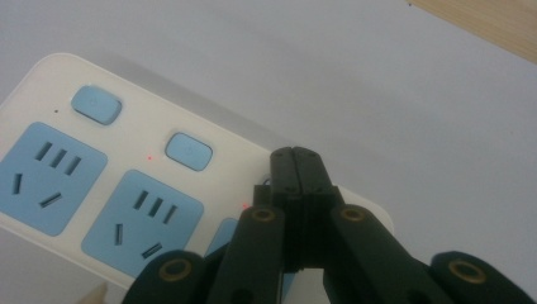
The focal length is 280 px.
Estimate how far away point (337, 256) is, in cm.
6.7
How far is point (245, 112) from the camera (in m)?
0.151
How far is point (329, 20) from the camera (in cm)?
17.2
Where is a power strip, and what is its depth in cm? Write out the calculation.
Pixel: (123, 171)
Opposite edges: (74, 263), (155, 97)
Apparent size = sqrt((155 - 74)**2 + (263 - 97)**2) = 185 px
Actual size ~ 6.9 cm
Depth = focal length * actual size / apparent size = 280 * 6.9 / 185 = 10.4 cm
